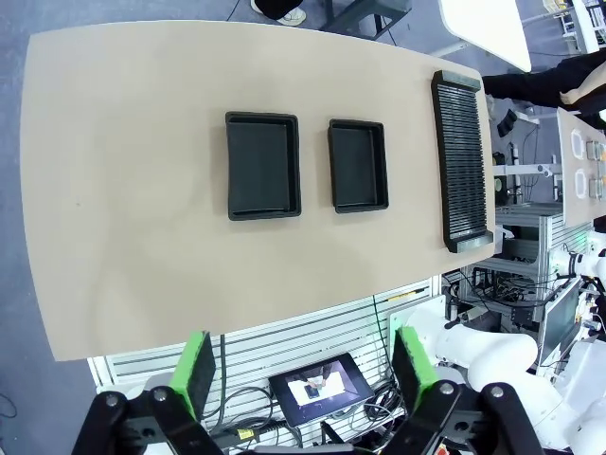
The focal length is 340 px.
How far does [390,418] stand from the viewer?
3.340 ft

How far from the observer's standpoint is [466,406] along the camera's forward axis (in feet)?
0.307

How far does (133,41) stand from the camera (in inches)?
19.35

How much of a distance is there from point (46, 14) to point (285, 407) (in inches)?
70.12

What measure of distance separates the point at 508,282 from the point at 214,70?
7.796ft

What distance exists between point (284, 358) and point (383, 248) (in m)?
0.376

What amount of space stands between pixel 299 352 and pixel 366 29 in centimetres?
176.4

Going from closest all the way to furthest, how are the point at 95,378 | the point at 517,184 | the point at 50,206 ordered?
the point at 50,206
the point at 95,378
the point at 517,184

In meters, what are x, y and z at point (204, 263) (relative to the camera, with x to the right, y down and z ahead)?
(-0.175, 0.055, 0.594)

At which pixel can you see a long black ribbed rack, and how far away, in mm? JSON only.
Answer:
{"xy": [460, 161], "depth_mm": 849}

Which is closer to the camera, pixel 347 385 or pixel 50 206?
pixel 50 206

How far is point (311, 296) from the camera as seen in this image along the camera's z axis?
0.699 meters

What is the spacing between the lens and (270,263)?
0.651 metres

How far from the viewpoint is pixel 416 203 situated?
0.808m

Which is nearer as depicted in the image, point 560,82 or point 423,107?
point 423,107

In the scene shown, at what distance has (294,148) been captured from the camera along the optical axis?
0.631 meters

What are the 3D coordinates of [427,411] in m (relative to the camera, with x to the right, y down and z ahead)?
(0.038, 0.055, 0.091)

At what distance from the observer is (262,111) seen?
61.6cm
